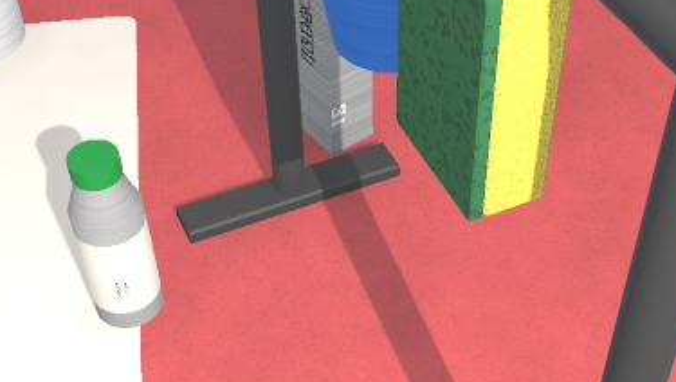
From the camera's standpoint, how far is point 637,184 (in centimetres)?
81.2

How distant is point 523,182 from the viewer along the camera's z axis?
0.42m

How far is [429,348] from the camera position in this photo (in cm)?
71.1

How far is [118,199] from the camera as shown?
663 mm

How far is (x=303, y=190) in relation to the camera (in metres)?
0.80

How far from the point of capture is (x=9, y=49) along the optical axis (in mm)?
934

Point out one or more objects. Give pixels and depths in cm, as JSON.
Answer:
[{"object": "sponge", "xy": [478, 47], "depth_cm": 37.2}, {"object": "bottle", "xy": [112, 236], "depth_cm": 67.1}]

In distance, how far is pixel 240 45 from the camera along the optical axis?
3.080 ft

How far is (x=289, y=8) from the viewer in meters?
0.69

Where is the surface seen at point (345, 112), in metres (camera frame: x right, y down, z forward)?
(0.006, -0.057, 0.822)

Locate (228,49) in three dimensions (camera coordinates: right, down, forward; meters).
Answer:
(-0.089, -0.115, 0.936)
